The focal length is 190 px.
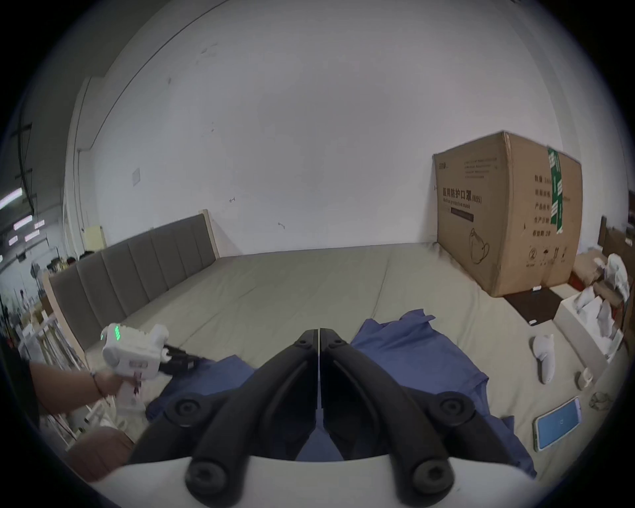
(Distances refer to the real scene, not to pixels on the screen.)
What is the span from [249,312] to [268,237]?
2.297 feet

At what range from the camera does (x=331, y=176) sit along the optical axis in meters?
0.982

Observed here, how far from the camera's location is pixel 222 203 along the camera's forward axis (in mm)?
1187

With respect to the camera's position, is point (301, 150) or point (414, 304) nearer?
point (414, 304)

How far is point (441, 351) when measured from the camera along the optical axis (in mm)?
308

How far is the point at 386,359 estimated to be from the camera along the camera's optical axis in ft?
1.087

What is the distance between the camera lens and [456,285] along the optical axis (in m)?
0.514

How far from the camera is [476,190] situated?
1.565ft

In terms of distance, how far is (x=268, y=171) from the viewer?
1044mm

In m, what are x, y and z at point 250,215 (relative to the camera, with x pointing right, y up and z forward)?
(-0.440, 0.258, 1.170)

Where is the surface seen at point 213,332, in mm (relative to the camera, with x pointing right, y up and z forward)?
(-315, -237, 482)

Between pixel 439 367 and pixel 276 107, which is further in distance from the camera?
pixel 276 107

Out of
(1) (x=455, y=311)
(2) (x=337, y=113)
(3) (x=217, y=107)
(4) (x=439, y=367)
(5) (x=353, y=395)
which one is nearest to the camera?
(5) (x=353, y=395)

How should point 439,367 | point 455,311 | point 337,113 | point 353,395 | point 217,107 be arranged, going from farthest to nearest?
point 217,107 > point 337,113 > point 455,311 > point 439,367 > point 353,395

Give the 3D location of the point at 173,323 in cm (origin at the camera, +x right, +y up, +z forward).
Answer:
(-53.0, -25.7, 53.0)

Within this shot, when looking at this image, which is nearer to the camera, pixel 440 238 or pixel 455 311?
pixel 455 311

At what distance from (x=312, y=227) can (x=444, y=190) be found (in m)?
0.763

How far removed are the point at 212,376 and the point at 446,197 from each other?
3.644 feet

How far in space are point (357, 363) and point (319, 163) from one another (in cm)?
105.7

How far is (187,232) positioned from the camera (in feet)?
3.405

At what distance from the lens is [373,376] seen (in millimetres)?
62

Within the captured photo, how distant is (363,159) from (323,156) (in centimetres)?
22.5

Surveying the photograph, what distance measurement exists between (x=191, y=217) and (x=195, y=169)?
0.401m
